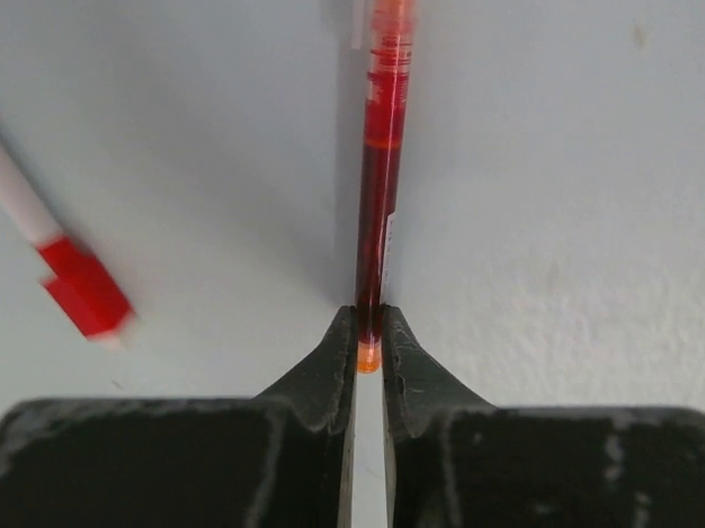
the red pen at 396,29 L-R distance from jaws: Right: 0.7cm
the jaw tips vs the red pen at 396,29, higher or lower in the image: Lower
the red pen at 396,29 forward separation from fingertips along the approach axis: 2.6cm
